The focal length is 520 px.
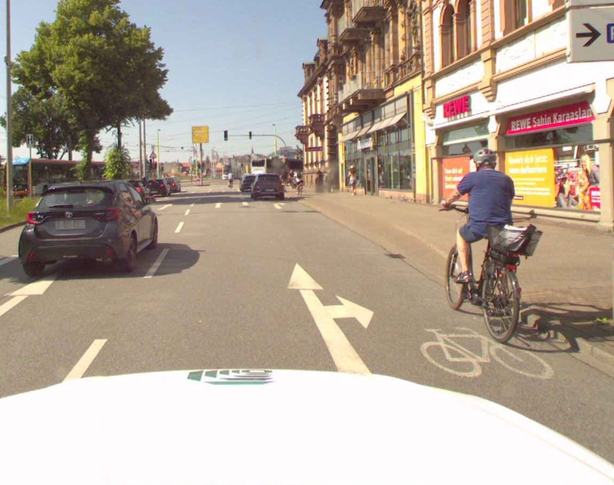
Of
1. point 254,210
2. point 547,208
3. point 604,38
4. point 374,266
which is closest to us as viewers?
point 604,38

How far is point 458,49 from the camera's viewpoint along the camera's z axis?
60.8 ft

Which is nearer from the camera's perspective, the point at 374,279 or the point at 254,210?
the point at 374,279

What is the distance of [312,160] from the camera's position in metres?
53.2

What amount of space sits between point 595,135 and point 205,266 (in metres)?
9.24

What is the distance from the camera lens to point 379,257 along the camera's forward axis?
32.6 ft

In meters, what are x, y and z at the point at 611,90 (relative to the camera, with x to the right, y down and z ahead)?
(6.33, -3.25, 11.92)

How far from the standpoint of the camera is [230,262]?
8.89m

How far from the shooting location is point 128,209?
307 inches

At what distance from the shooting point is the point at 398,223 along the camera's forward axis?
15471 millimetres

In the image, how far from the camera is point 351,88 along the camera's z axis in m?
29.0

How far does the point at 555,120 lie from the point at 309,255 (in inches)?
328

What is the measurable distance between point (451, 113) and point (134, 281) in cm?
1508

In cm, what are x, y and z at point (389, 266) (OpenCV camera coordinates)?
(130, 36, 908)

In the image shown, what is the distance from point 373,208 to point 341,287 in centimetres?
1395

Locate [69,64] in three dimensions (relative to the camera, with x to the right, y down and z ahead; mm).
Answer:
(-12554, -9153, 25066)

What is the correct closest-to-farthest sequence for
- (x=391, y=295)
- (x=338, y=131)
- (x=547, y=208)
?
(x=391, y=295), (x=547, y=208), (x=338, y=131)

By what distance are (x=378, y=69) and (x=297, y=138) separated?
92.2 feet

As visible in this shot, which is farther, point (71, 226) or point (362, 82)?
point (362, 82)

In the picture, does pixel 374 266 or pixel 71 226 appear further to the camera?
pixel 374 266

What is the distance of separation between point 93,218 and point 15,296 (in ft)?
4.80

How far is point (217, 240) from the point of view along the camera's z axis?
458 inches

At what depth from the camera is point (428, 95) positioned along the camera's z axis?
21.4m
